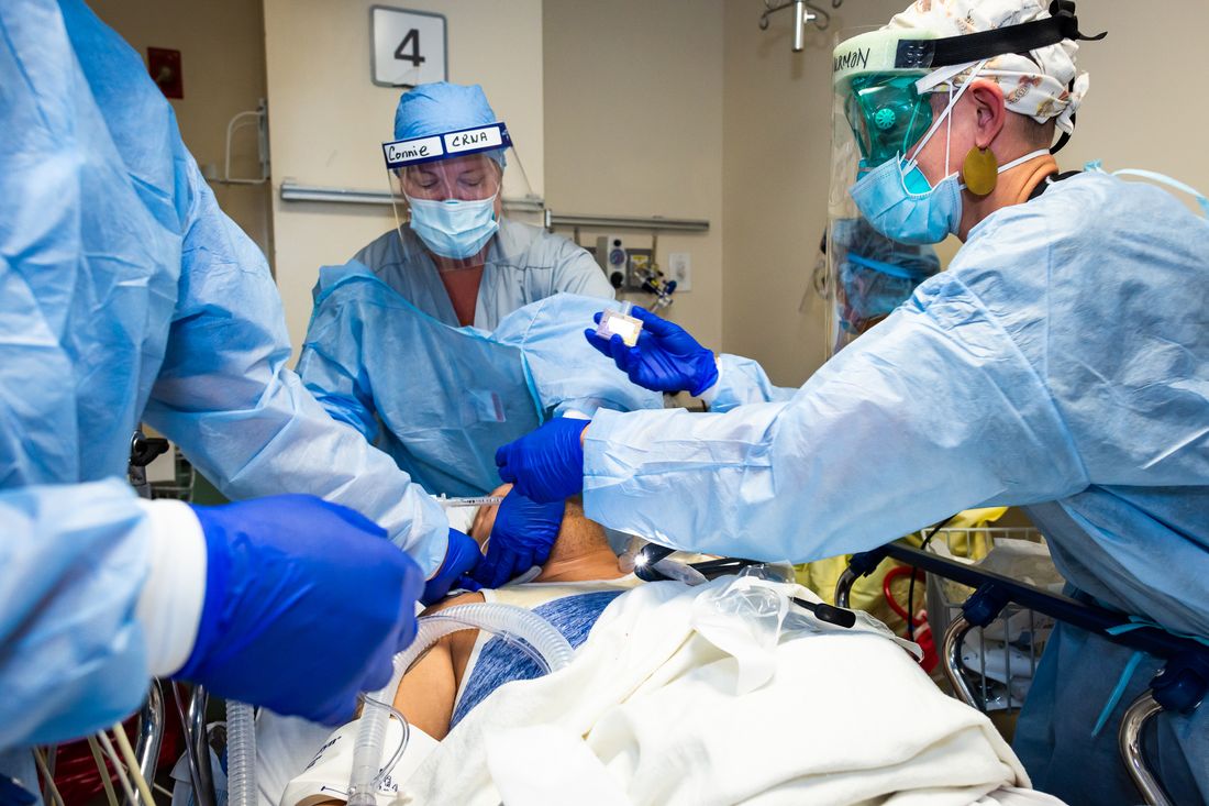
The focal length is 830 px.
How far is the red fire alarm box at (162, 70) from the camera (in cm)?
279.1
